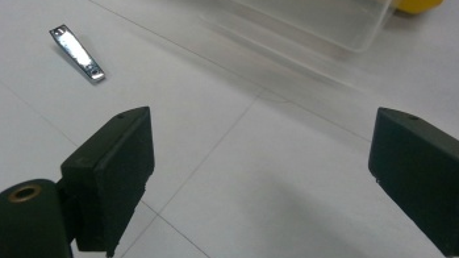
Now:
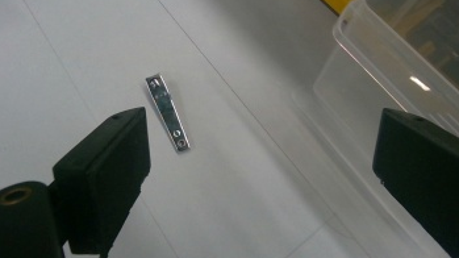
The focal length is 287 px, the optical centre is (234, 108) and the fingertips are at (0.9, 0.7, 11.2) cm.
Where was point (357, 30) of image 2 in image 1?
out of view
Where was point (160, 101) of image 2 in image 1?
[66, 45]
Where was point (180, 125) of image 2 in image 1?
[93, 62]
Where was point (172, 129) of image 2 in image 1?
[84, 66]
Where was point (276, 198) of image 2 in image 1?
[203, 92]
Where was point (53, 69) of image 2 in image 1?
out of view
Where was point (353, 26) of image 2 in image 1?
out of view
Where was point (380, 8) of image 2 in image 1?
out of view
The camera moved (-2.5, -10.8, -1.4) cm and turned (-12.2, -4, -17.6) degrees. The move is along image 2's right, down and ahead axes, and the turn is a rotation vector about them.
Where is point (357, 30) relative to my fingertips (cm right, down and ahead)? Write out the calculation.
Match in image 1: out of view, so can't triangulate
Depth by eye ≈ 11.8 cm
Right of the camera = (x − centre x) × depth / focal length = (357 − 234) × 11.8 / 287 = 5.1 cm
Down from the camera = (y − centre y) × depth / focal length = (30 − 108) × 11.8 / 287 = -3.2 cm
From the fingertips = (right, down, depth) − fingertips = (5.1, -3.2, 11.8) − (0.9, 0.7, 11.2) = (4.2, -3.9, 0.6) cm
Between the fingers? no
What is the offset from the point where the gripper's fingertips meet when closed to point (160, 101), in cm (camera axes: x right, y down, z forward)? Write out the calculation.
Match in image 1: (66, 45)
Lens distortion: small
With the camera's turn undone = (66, 45) rotated by (12.2, 4, 17.6) degrees = (115, -68)
Disparity in y = -68 − 101 = -169 px
Pixels from centre = -68 − 108 = -176 px
Depth = (focal length × move down − pixels from centre × move ahead) / disparity = (287 × (-10.8) − (-176) × (-1.4)) / (-169) = (-3099.6 − 246.4) / (-169) = -3346 / (-169) = 19.8 cm
Right of the camera = (x − centre x) × depth / focal length = (160 − 234) × 19.8 / 287 = -5.1 cm
Down from the camera = (y − centre y) × depth / focal length = (101 − 108) × 19.8 / 287 = -0.5 cm
From the fingertips = (right, down, depth) − fingertips = (-5.1, -0.5, 19.8) − (0.9, 0.7, 11.2) = (-6.0, -1.2, 8.6) cm
Between the fingers? no
